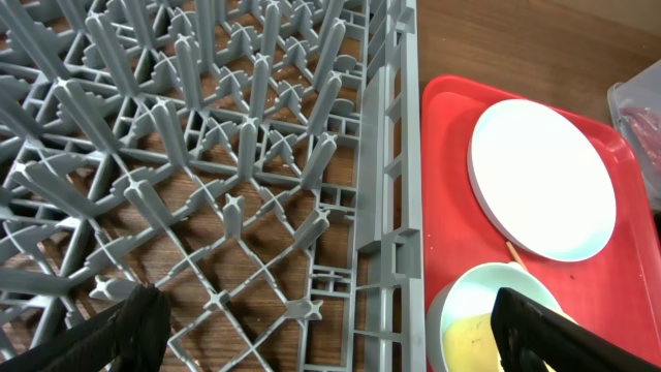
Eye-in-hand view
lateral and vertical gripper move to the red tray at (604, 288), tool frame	29 cm right, 18 cm down
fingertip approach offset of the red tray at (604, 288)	20 cm
